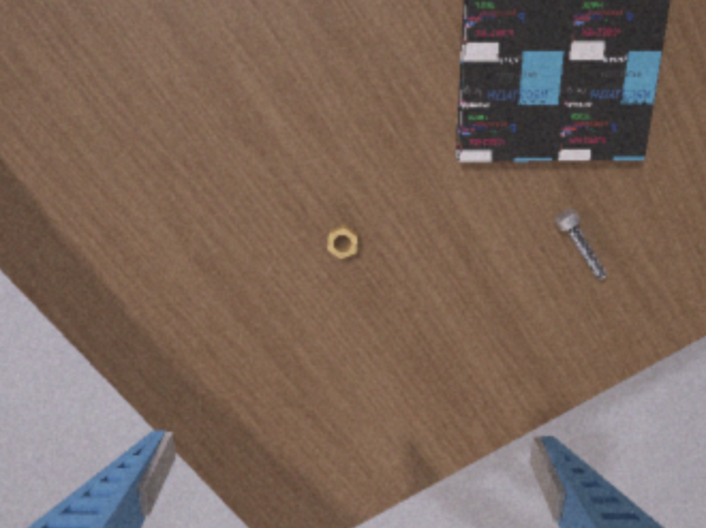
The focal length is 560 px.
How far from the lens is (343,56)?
0.350m

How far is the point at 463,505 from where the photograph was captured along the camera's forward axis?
1.428 metres

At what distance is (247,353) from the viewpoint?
0.419m

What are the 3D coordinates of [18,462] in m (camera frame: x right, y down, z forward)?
(-0.817, 0.487, 1.384)

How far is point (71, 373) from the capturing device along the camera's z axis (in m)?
1.301

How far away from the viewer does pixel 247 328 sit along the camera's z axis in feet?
1.352

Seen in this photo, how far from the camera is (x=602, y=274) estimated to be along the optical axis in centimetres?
38.7

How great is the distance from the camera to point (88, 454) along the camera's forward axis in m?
1.375

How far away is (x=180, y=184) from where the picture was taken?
0.377m

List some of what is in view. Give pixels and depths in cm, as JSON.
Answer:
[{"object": "bolt", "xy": [578, 238], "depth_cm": 37.8}, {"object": "nut", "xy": [343, 251], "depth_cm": 38.5}]

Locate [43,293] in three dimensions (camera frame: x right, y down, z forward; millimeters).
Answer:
(-220, 22, 403)
